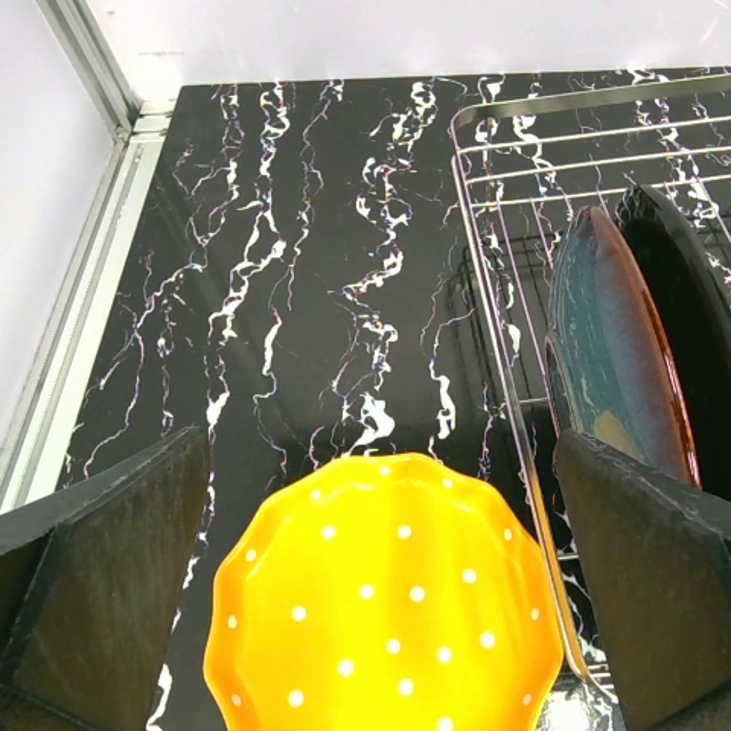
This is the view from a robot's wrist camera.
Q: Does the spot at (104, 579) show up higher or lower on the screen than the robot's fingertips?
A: lower
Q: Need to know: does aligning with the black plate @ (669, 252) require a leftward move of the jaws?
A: no
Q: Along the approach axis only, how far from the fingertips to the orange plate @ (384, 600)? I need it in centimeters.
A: ~3.9 centimetres
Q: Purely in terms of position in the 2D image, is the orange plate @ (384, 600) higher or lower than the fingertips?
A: lower
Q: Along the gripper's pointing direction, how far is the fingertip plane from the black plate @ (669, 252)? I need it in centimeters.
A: ~10.0 centimetres
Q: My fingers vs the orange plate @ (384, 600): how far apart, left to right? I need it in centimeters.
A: left 0.4 centimetres
